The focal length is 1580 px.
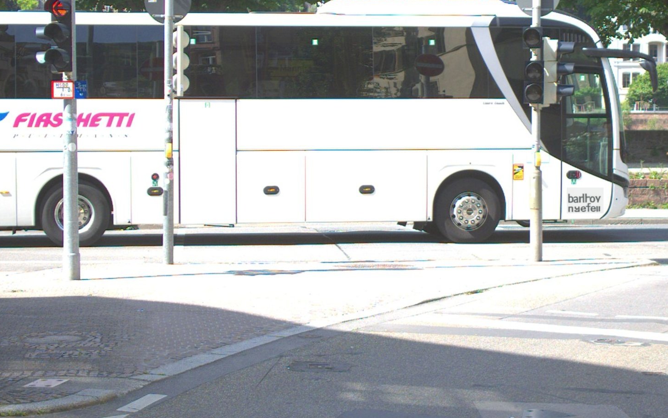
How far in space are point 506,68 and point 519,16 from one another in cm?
86

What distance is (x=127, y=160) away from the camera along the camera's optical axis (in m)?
23.8

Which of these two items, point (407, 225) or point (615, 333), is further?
point (407, 225)

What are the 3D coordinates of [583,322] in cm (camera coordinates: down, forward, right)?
(108, 1508, 239)

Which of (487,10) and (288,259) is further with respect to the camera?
(487,10)

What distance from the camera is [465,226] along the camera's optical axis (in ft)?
80.6

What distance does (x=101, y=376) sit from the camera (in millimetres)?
10708

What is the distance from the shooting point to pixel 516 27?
24439mm

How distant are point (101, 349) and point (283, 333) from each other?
80.0 inches

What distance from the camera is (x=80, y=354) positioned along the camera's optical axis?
11913 mm

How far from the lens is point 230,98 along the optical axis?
2395 cm

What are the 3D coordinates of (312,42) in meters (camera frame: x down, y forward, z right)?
(-2.52, 24.11, -0.33)

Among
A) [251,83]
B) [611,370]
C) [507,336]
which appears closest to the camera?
[611,370]

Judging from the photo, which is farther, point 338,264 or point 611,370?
point 338,264

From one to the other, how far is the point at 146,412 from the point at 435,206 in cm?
1501

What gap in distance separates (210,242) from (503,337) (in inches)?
455

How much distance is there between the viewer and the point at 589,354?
41.7 feet

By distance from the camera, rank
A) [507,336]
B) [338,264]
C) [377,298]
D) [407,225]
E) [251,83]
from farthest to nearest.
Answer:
[407,225] > [251,83] > [338,264] > [377,298] > [507,336]

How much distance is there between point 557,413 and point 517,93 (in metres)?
15.0

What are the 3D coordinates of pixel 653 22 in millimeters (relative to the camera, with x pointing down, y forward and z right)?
(-5221, 44513, 9025)

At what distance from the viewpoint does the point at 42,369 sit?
1123 cm

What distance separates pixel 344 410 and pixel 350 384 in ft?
4.11

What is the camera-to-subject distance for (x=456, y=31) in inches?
961
